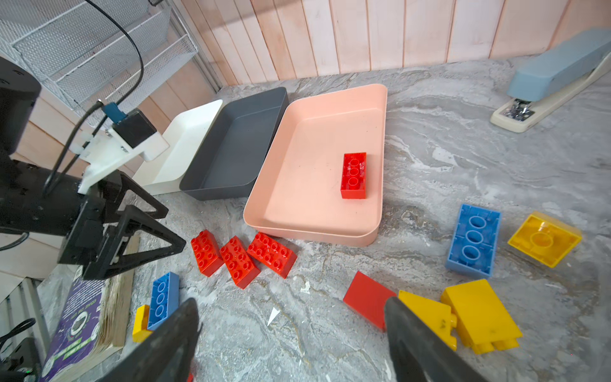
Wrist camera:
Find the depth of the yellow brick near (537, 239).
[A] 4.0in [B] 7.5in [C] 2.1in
B
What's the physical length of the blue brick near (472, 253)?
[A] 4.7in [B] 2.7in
B
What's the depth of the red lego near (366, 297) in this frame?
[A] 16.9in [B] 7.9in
B
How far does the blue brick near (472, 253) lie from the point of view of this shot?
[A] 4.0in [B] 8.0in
B
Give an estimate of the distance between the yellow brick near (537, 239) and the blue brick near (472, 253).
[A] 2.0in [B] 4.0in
A
